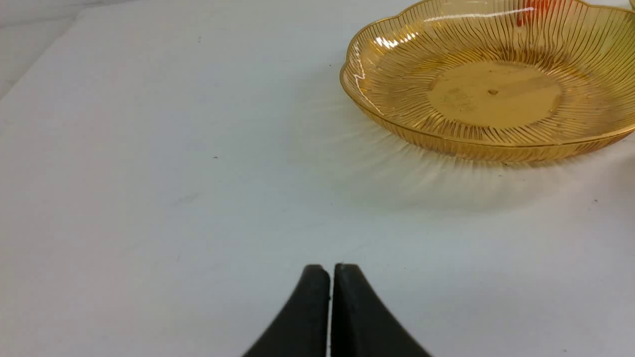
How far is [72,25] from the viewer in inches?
25.20

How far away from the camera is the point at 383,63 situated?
39.7 cm

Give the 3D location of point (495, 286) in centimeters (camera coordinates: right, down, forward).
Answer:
(9.9, 6.0, 25.2)

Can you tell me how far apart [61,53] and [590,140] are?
1.904ft

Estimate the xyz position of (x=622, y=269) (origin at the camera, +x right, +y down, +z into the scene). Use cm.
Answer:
(17.1, 5.1, 25.2)

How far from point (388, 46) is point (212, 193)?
0.655 ft

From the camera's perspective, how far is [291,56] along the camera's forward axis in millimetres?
497

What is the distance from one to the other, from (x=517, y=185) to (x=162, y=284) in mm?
241

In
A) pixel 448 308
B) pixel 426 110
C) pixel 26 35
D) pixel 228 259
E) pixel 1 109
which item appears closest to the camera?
pixel 448 308

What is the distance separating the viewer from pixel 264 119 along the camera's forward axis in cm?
40.5

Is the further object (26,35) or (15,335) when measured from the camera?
(26,35)

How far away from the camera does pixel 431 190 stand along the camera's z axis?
0.32m

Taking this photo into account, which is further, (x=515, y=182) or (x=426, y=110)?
(x=426, y=110)

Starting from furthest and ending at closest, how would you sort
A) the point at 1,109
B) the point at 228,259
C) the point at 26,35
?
the point at 26,35 → the point at 1,109 → the point at 228,259

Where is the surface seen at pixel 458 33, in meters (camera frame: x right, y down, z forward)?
(0.127, -0.130, 0.408)

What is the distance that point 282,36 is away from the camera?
1.770 ft

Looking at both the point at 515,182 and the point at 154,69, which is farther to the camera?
the point at 154,69

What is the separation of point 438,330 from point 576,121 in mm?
200

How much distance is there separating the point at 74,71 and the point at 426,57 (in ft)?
1.29

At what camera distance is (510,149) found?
0.28 m

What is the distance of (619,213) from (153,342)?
0.29 metres

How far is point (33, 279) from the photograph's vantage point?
0.29m

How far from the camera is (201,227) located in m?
0.31
